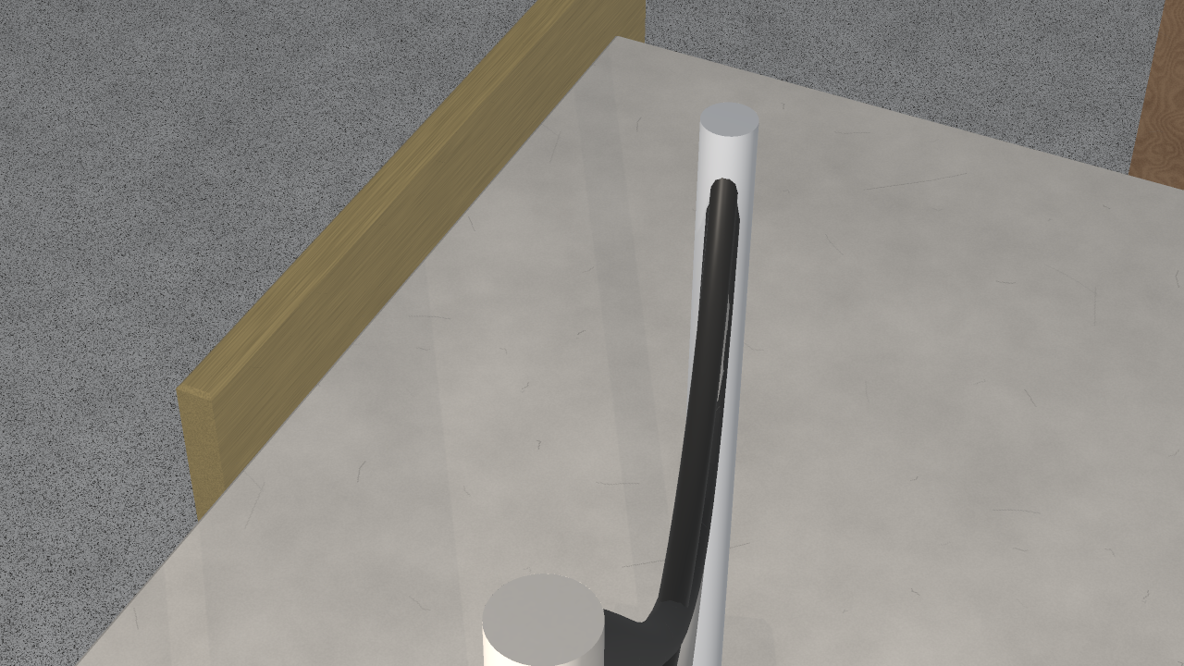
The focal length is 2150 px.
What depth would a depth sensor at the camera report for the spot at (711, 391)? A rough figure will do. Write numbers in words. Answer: Fifty-two centimetres
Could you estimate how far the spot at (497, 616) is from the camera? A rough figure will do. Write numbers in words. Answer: Twenty-one centimetres
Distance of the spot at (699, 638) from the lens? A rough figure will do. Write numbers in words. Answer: Sixty-three centimetres
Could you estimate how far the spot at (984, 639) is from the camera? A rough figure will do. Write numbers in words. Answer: Seventy-seven centimetres
